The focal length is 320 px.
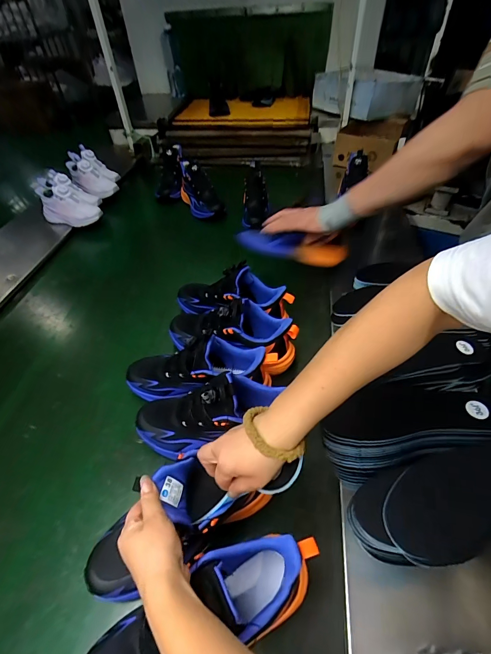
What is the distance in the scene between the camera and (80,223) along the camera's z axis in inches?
38.79

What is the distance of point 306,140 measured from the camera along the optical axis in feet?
4.147

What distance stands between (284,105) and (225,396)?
1574 millimetres

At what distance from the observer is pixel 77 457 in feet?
1.746

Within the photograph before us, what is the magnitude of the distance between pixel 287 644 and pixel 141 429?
1.051 feet

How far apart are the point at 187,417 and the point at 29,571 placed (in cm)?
27.9

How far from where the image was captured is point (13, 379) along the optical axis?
638 mm

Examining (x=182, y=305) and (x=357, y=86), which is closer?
(x=182, y=305)

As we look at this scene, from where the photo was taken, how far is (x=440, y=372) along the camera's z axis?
1.642 ft

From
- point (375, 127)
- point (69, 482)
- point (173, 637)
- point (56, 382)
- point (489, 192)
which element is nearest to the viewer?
point (173, 637)

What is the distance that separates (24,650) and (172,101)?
6.243 feet

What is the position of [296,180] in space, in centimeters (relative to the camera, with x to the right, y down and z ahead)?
(20.3, -58.1, 128.0)

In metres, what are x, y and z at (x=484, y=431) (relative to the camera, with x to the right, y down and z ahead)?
(0.304, 0.133, 0.410)

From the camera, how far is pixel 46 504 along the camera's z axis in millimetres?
482

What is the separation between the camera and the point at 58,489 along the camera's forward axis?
1.630 ft

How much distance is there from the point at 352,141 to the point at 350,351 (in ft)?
3.441

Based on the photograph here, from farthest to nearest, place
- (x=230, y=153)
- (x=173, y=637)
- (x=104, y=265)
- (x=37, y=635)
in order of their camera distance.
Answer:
(x=230, y=153) > (x=104, y=265) > (x=37, y=635) > (x=173, y=637)

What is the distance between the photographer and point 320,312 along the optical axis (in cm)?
74.8

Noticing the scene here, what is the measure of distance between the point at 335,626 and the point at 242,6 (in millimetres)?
1781

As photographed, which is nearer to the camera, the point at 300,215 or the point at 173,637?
the point at 173,637

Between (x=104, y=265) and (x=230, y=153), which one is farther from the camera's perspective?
(x=230, y=153)

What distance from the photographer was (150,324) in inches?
29.05

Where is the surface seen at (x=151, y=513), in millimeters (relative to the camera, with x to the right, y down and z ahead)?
(-97, 193, 334)
